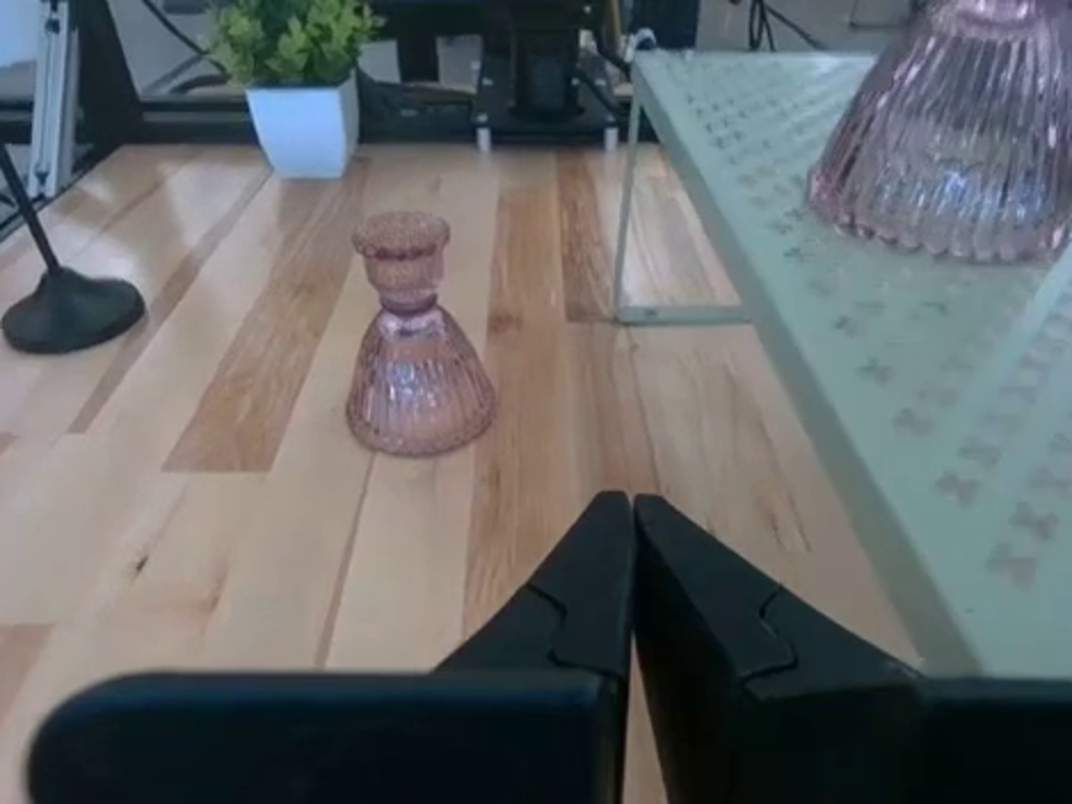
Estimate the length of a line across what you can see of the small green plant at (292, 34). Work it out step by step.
Actual size ≈ 10.4 cm
Endpoints: (216, 34), (373, 34)
Apparent size = 373 − 216 = 157 px
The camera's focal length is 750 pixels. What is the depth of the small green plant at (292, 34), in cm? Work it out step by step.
Distance = focal length × actual size / apparent size = 750 × 10.4 / 157 = 49.7 cm
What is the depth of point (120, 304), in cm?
39.6
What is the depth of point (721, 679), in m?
0.064
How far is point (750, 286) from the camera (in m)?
0.179
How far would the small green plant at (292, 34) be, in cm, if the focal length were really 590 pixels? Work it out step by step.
Distance = focal length × actual size / apparent size = 590 × 10.4 / 157 = 39.1 cm
